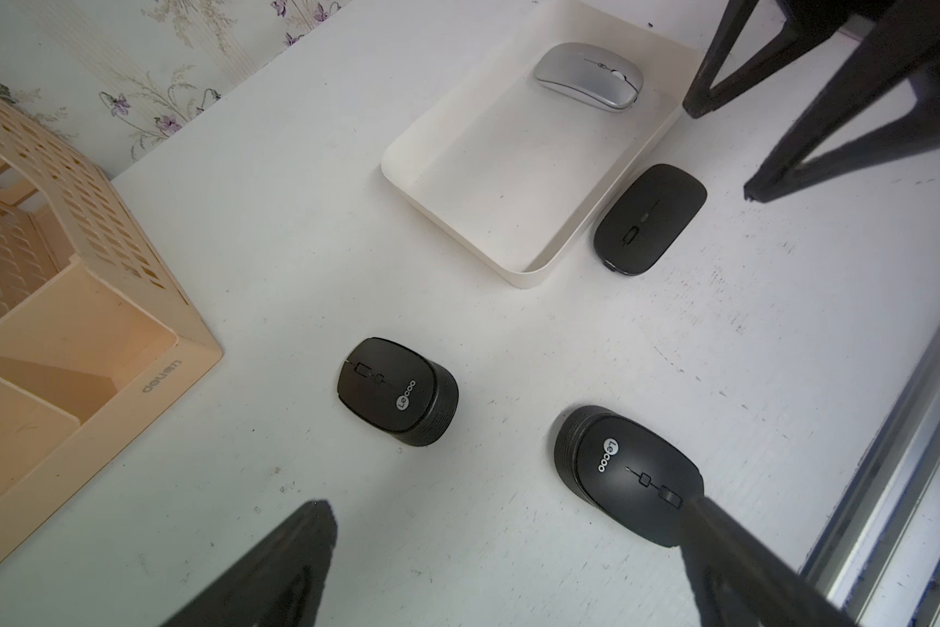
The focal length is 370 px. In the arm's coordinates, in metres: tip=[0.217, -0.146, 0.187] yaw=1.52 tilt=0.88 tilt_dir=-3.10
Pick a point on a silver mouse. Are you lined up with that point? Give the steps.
Silver mouse: pixel (588, 75)
Going straight down, the gripper lands at: (535, 491)
Error right in the picture ≈ 0.066 m
Error up in the picture ≈ 0.361 m
Picture right, in the arm's axes = (cos(yaw), sin(yaw)) = (cos(1.52), sin(1.52)) = (0.051, 0.999)
Picture up, in the arm's axes = (-sin(yaw), cos(yaw)) = (-0.999, 0.051)
Move = error right × picture right + error up × picture up = 0.066 × (0.051, 0.999) + 0.361 × (-0.999, 0.051) = (-0.357, 0.084) m
Target = tip + move = (0.217, -0.146) + (-0.357, 0.084) = (-0.140, -0.062) m
Distance to move = √((-0.357)² + 0.084²) = 0.367 m
Lined up (within 0.02 m)? 0.367 ≥ 0.02, so no
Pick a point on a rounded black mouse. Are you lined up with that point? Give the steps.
Rounded black mouse: pixel (626, 472)
Going straight down, the gripper lands at: (535, 491)
Error right in the picture ≈ 0.059 m
Error up in the picture ≈ 0.011 m
Picture right, in the arm's axes = (cos(yaw), sin(yaw)) = (cos(1.52), sin(1.52)) = (0.051, 0.999)
Picture up, in the arm's axes = (-sin(yaw), cos(yaw)) = (-0.999, 0.051)
Move = error right × picture right + error up × picture up = 0.059 × (0.051, 0.999) + 0.011 × (-0.999, 0.051) = (-0.008, 0.060) m
Target = tip + move = (0.217, -0.146) + (-0.008, 0.060) = (0.209, -0.086) m
Distance to move = √((-0.008)² + 0.060²) = 0.061 m
Lined up (within 0.02 m)? 0.061 ≥ 0.02, so no
